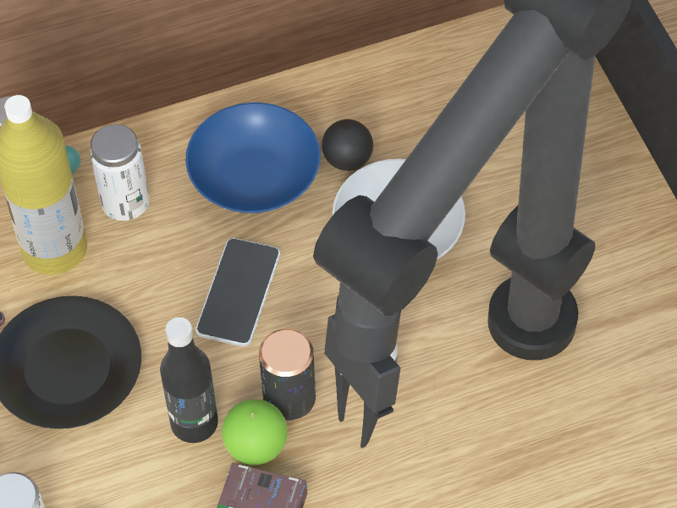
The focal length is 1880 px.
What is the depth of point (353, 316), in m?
1.94
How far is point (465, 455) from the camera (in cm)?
232.1
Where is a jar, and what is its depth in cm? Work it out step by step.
Location: (119, 172)
Endpoints: (94, 177), (143, 167)
Apparent size = sqrt((143 - 94)^2 + (177 - 167)^2) = 50 px
Actual size ≈ 6.4 cm
Distance from the camera = focal length * actual size / apparent size = 1880 * 6.4 / 50 = 240.6 cm
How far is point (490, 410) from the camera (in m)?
2.35
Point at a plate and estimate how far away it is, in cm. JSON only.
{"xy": [67, 361], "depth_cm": 239.4}
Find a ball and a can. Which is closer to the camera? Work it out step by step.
Ball: pixel (347, 145), depth ≈ 249.8 cm
Can: pixel (288, 372), depth ≈ 224.8 cm
Depths: 224.8 < 249.8
Closer: can
